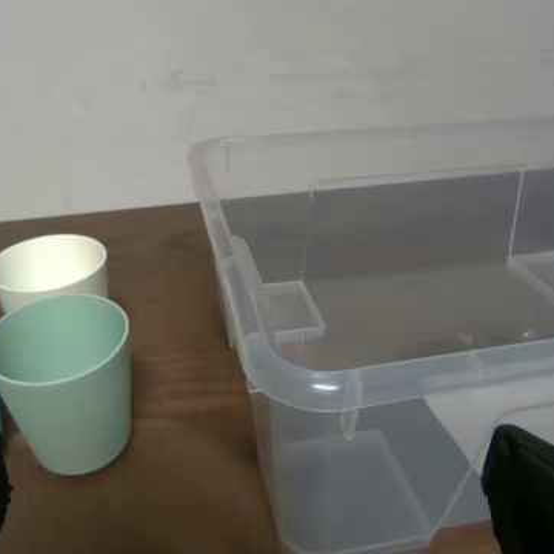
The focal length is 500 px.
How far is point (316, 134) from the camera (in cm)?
39.0
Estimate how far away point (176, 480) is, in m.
0.28
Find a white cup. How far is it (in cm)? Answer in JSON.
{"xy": [53, 266], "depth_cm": 36.5}
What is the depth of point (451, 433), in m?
0.20
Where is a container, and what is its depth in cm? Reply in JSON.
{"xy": [463, 297], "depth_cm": 42.5}
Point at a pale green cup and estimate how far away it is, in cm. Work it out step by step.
Location: (56, 345)
Opposite edges: (54, 298), (59, 473)
Apparent size = sqrt((59 - 54)**2 + (473 - 298)**2) = 175 px
Actual size ~ 10.1 cm
Depth = focal length * actual size / apparent size = 500 * 10.1 / 175 = 28.9 cm
